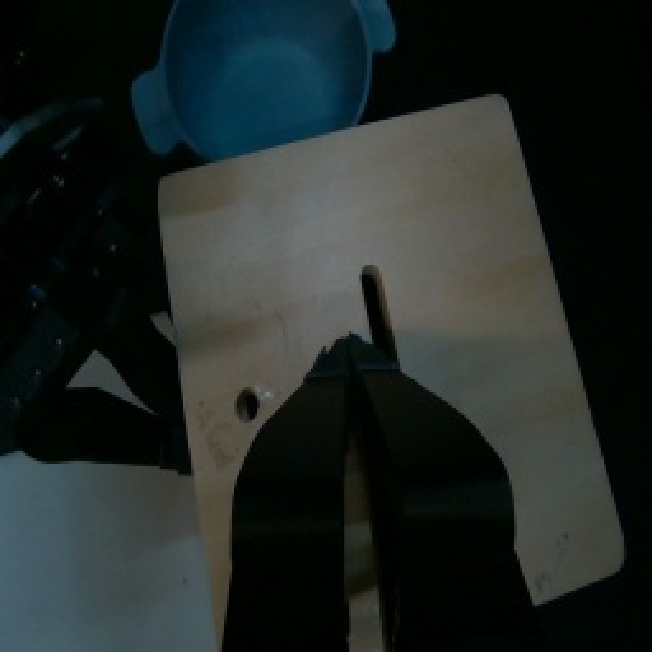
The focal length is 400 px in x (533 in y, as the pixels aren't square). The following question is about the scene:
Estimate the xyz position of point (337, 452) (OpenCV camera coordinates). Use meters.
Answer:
(0.003, 0.020, 0.083)

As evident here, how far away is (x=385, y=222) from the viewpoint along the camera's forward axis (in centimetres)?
14.5

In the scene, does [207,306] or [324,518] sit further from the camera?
[207,306]

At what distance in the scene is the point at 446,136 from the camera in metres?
0.15

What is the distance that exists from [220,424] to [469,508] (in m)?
0.09

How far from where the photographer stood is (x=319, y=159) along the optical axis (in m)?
0.15

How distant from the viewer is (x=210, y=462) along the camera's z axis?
5.10 inches

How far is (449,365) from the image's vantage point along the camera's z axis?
140 millimetres

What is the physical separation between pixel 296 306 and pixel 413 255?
4.5 centimetres

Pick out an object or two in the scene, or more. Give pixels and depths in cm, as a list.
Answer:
- pale wooden box (472, 306): 14.4 cm

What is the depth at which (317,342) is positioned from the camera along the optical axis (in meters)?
0.14

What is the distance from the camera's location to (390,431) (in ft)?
0.29

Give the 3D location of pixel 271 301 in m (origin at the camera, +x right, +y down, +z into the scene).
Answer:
(-0.018, -0.006, 0.138)

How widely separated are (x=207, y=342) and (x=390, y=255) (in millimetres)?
68

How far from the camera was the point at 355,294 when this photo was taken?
140mm

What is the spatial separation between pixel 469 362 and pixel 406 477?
0.08 meters

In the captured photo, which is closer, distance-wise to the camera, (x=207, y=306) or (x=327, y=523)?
(x=327, y=523)

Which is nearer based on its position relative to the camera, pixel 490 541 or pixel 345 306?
pixel 490 541
